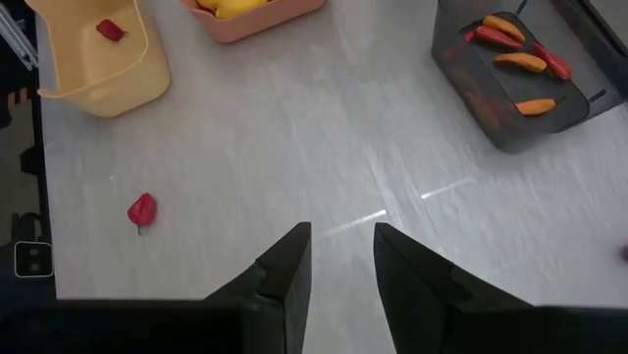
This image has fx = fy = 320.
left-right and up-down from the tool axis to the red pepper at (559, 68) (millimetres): right by 275, then up by 47
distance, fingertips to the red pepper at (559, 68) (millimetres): 406
